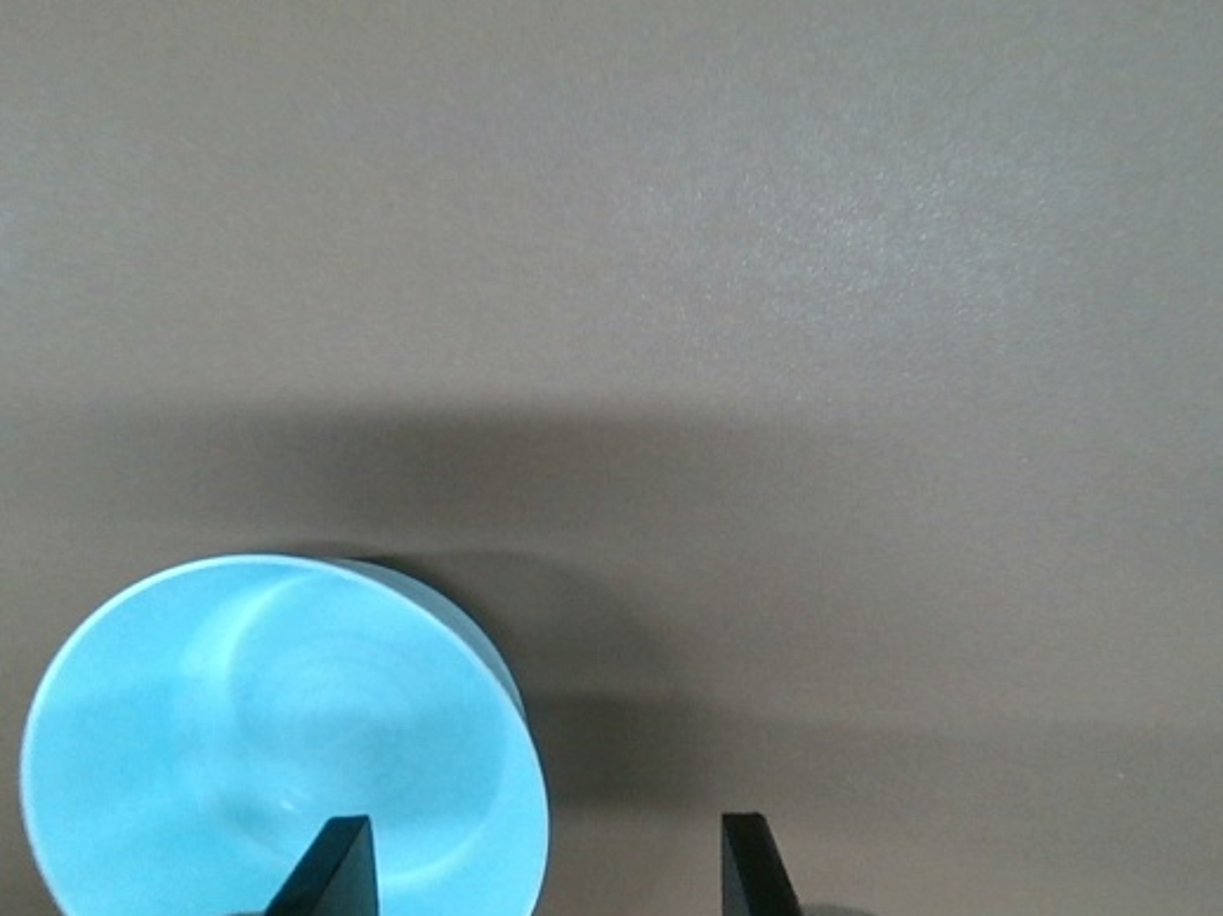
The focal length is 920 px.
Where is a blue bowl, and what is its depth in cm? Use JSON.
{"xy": [251, 697], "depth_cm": 23.2}
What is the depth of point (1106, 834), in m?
0.23
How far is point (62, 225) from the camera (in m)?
0.21
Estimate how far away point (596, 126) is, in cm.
20.1
